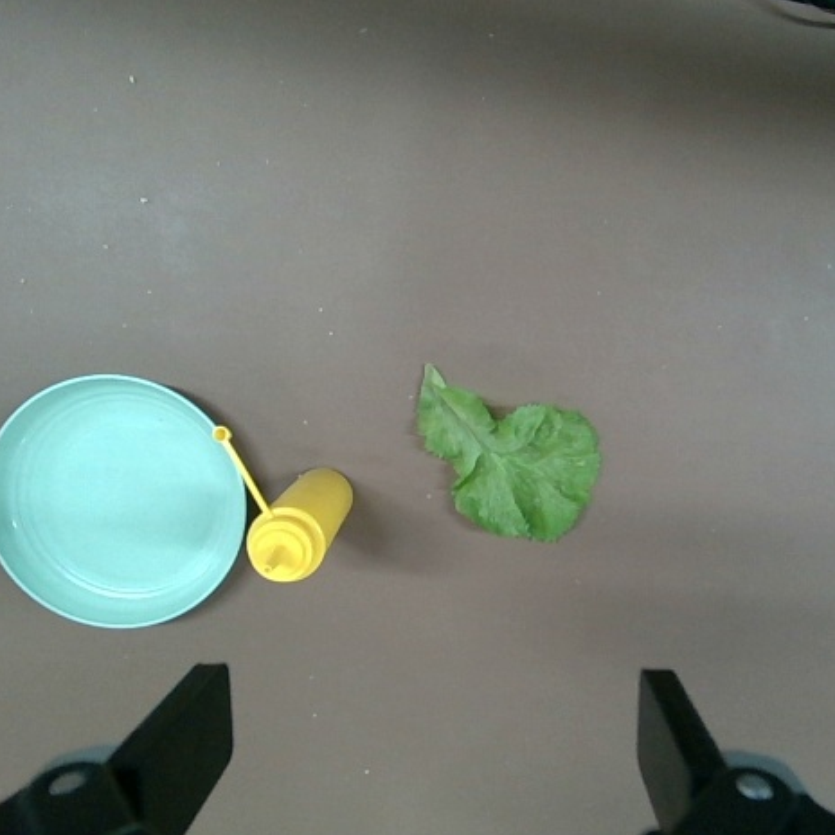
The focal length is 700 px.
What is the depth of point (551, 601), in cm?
58.4
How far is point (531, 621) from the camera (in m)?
0.585
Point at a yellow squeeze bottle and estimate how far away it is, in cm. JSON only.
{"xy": [292, 531], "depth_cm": 41.1}
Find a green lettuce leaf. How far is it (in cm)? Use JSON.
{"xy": [528, 465], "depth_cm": 56.2}
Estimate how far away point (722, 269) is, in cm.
55.8
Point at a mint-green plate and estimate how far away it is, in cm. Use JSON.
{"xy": [112, 492], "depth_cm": 54.9}
